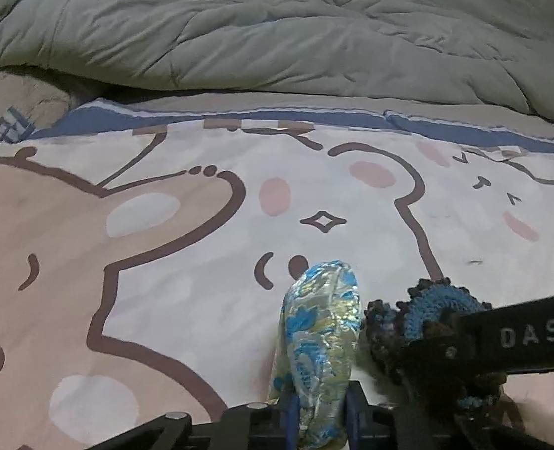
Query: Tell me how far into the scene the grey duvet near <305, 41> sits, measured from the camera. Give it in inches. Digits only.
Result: 21.5
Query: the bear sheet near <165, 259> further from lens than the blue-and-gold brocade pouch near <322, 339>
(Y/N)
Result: Y.
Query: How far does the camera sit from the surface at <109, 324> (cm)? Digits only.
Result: 22.9
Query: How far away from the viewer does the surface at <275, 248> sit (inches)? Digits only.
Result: 11.1
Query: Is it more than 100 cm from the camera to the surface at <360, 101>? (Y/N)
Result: N.
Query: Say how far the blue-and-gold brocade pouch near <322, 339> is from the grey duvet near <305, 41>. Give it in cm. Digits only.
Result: 53.9
